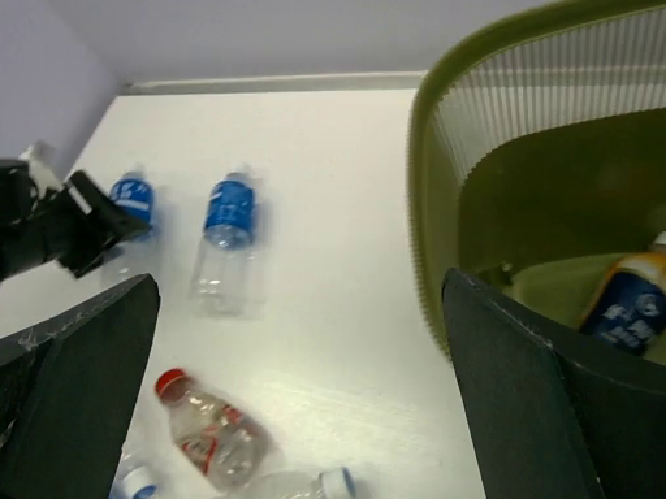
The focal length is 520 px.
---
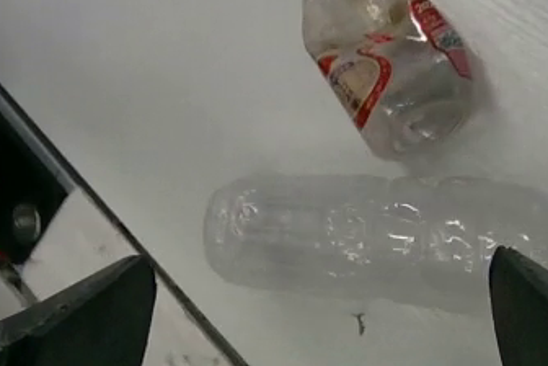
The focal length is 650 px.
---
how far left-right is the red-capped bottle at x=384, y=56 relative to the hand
That's 25 mm to the right.
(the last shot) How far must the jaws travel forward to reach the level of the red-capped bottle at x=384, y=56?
156 mm more.
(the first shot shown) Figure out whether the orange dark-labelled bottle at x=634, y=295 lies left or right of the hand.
It's right for the orange dark-labelled bottle at x=634, y=295.
